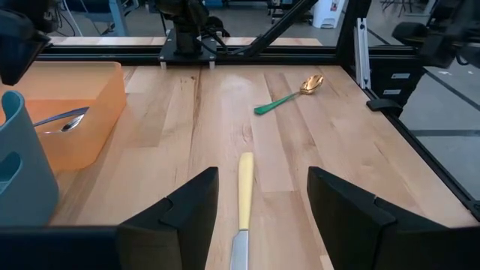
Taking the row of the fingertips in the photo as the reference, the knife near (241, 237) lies below it.
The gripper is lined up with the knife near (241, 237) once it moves 1.1 cm to the left and 12.4 cm down.
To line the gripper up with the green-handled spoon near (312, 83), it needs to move 12.6 cm to the right.
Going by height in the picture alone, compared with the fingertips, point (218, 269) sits lower.
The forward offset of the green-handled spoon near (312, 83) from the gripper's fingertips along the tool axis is 38.6 cm.
